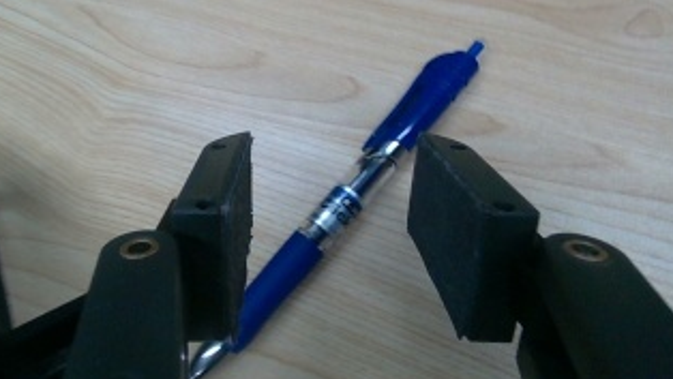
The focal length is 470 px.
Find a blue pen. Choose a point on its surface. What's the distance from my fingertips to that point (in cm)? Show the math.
Where the fingertips would meet: at (323, 187), depth ≈ 11.2 cm
Blue pen: at (446, 73), depth ≈ 16.0 cm
Ahead = object depth - fingertip depth = 16.0 - 11.2 = 4.8 cm
Right of the fingertips ≈ 4.6 cm
Down from the fingertips ≈ -3.5 cm
Total distance = √(ahead² + right² + down²) = √(4.8² + 4.6² + (-3.5)²) = 7.5 cm
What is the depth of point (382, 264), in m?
0.144
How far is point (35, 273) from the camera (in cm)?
16.0
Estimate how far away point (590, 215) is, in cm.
14.1
